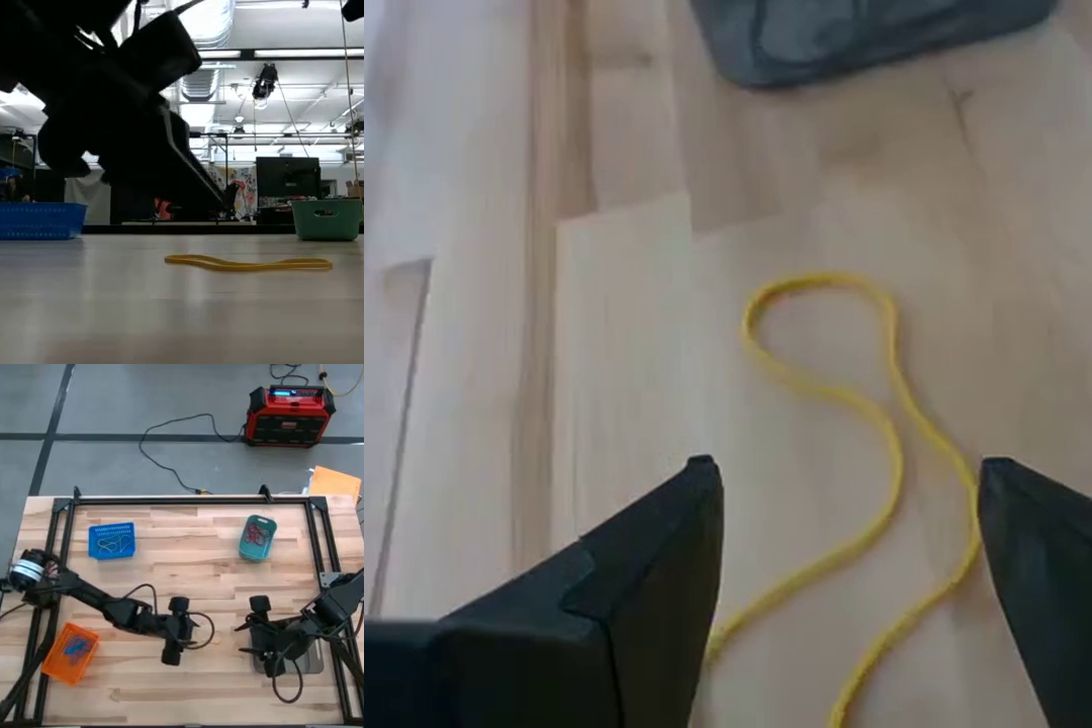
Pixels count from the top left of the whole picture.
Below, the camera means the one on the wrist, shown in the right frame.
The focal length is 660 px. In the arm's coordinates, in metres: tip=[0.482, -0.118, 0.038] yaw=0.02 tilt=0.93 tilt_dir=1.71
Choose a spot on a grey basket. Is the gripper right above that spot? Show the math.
Grey basket: pixel (848, 31)
Where the gripper would land: (870, 557)
Error right in the image ≈ 0.004 m
Error up in the image ≈ 0.162 m
Image right, in the arm's axes = (cos(yaw), sin(yaw)) = (cos(0.02), sin(0.02)) = (1.000, 0.020)
Image up, in the arm's axes = (-sin(yaw), cos(yaw)) = (-0.020, 1.000)
Move = error right × image right + error up × image up = 0.004 × (1.000, 0.020) + 0.162 × (-0.020, 1.000) = (0.001, 0.162) m
New position = tip + move = (0.482, -0.118) + (0.001, 0.162) = (0.483, 0.044) m
Length of the move = √(0.001² + 0.162²) = 0.162 m
Lined up (within 0.02 m)? 0.162 ≥ 0.02, so no
